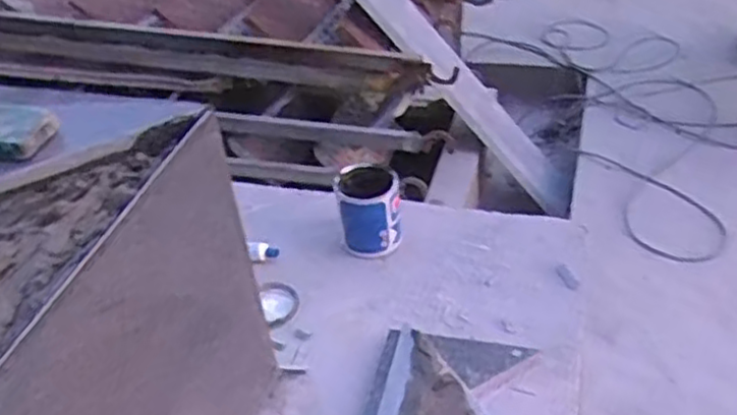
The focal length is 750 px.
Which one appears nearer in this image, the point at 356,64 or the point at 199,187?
the point at 199,187

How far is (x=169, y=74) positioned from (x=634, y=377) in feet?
5.911

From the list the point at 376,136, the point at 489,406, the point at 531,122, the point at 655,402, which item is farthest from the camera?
the point at 531,122

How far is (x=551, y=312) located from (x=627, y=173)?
1434mm

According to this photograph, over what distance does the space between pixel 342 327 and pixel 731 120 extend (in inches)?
77.53

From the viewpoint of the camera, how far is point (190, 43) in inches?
99.22

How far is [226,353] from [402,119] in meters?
1.743

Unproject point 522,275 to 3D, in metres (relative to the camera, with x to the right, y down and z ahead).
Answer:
(0.242, 0.106, 1.168)

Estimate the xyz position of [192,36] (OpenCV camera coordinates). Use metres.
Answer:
(-0.590, -0.576, 2.501)

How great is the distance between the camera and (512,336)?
3.523 ft

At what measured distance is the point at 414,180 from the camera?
2.295 metres

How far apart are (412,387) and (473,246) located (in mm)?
334

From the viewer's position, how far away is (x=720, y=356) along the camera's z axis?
1716 mm

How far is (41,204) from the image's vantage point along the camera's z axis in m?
0.691

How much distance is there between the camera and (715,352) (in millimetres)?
1727

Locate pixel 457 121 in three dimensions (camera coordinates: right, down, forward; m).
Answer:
(0.290, -0.280, 2.428)

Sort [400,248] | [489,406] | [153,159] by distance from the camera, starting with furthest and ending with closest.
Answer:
[400,248] → [489,406] → [153,159]

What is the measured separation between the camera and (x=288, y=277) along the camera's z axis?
1.209m

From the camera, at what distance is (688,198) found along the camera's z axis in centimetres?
223.9

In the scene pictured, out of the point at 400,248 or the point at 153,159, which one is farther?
the point at 400,248

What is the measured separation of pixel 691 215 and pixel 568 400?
138.3cm

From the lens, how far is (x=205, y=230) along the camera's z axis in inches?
31.01

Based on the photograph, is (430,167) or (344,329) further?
(430,167)
